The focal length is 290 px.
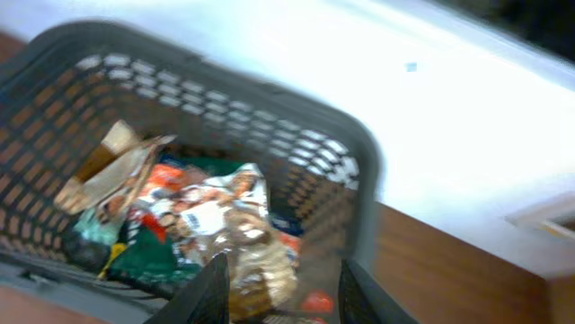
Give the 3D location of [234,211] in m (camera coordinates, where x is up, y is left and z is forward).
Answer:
(-0.071, 0.070, 0.408)

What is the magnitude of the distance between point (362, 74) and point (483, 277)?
0.555 metres

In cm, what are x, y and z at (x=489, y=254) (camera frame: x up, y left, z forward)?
(-21.9, -48.1, 68.0)

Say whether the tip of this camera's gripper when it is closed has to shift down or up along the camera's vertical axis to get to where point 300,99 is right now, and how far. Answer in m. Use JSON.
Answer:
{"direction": "up", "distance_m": 0.117}

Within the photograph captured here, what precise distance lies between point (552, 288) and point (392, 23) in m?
0.727

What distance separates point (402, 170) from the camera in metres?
0.564

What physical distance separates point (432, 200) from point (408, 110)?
249mm

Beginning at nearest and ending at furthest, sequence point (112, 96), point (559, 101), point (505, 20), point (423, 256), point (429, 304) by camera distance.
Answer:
1. point (505, 20)
2. point (559, 101)
3. point (112, 96)
4. point (429, 304)
5. point (423, 256)

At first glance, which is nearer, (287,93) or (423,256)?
(287,93)

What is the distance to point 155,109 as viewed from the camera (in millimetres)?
463

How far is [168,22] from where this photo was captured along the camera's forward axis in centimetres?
48.0

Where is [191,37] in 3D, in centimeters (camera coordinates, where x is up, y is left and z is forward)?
(20.7, 15.6, 48.7)

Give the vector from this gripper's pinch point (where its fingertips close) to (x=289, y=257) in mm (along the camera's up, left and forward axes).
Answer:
(-119, -8, 368)

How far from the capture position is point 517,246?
621mm

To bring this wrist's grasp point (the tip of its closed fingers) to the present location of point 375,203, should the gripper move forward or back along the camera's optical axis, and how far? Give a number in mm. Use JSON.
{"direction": "forward", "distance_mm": 246}

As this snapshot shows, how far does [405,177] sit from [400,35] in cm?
30.2

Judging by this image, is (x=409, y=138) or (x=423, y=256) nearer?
(x=409, y=138)

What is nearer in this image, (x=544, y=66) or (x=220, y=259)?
(x=220, y=259)

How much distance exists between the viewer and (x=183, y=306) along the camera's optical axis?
0.062 metres

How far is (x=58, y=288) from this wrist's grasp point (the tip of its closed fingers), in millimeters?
242

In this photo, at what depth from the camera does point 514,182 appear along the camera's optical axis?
48.2 cm

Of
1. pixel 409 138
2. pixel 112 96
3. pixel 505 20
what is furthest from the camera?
pixel 409 138

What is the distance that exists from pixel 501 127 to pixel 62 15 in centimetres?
79.8

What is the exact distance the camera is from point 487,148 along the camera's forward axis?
45.0 cm

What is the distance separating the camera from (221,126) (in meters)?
0.457

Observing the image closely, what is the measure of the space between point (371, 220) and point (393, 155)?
0.816 feet

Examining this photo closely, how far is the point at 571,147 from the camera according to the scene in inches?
15.61
